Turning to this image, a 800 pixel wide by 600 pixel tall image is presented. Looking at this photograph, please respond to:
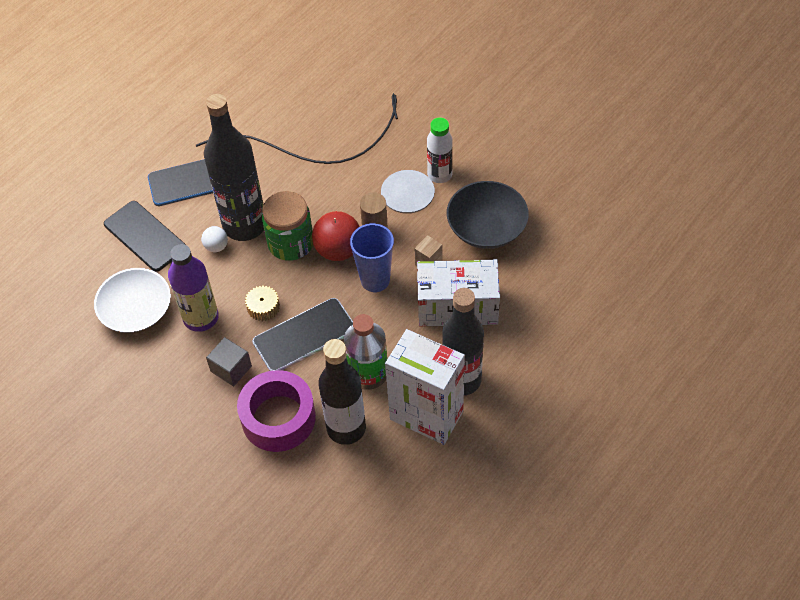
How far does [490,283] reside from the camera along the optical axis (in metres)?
1.877

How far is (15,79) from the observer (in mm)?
2252

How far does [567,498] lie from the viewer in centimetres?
176.3

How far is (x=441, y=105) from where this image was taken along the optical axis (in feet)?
7.165

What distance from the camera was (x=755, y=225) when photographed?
201.8 centimetres

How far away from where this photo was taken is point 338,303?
76.76 inches

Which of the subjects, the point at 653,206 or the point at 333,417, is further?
the point at 653,206

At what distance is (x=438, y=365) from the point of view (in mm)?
1693

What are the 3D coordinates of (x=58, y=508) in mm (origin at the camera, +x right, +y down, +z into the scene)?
(-500, 305, 1780)

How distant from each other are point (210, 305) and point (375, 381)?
28.8cm

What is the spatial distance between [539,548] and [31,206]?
1041 millimetres

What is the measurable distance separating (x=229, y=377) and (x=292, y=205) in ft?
0.975

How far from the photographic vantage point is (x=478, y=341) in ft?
5.732

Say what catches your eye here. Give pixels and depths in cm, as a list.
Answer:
- phone (179, 183): 209.4 cm

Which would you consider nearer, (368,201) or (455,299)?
(455,299)

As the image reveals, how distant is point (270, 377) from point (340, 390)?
17.9 cm

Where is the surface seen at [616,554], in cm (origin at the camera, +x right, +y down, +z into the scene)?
(30.5, 35.9, 171.5)

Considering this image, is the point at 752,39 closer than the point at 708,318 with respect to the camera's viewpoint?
No
